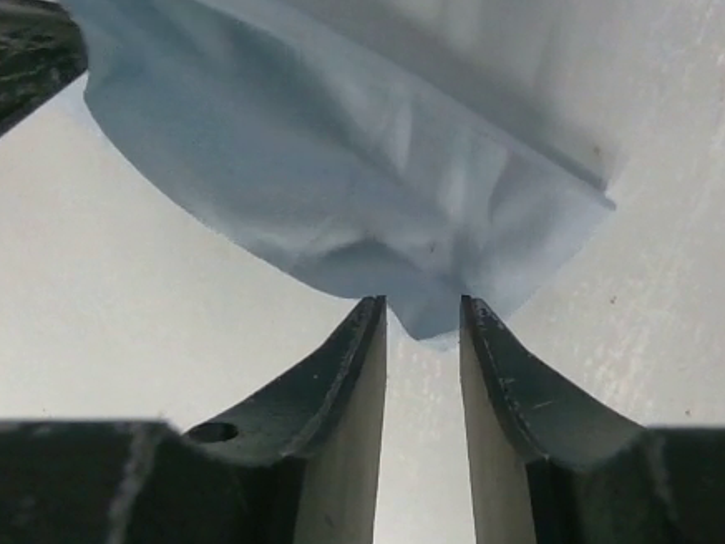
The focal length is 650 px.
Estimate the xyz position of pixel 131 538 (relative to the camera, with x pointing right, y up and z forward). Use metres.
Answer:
(-0.011, -0.013, 0.034)

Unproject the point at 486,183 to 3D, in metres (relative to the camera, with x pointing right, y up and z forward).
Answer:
(0.029, 0.021, 0.151)

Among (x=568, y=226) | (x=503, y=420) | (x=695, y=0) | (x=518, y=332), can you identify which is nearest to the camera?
(x=503, y=420)

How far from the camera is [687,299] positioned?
154 mm

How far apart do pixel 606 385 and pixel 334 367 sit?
0.346 ft

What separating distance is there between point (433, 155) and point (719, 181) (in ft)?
0.211

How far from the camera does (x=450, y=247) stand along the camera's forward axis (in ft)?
0.537

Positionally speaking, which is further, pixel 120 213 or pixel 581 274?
pixel 120 213

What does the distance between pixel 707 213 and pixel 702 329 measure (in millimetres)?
34

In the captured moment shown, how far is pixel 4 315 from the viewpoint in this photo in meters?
0.238

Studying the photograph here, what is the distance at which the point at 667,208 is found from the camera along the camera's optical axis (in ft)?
0.468

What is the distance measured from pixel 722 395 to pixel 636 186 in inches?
2.67

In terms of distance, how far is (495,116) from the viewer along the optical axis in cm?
14.3

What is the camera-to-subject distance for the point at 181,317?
0.693ft

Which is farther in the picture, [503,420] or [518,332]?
[518,332]

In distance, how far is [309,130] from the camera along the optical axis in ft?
0.518

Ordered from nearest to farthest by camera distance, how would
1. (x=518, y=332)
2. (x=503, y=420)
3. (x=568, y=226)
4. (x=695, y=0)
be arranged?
1. (x=503, y=420)
2. (x=695, y=0)
3. (x=568, y=226)
4. (x=518, y=332)

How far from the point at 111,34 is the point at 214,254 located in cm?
6.4

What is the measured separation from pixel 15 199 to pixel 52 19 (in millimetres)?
109

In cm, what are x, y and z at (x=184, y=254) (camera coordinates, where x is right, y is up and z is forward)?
(-5.1, 0.5, 19.6)

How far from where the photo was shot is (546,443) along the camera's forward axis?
6.9 cm

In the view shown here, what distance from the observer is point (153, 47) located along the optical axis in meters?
0.157

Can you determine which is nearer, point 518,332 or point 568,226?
point 568,226
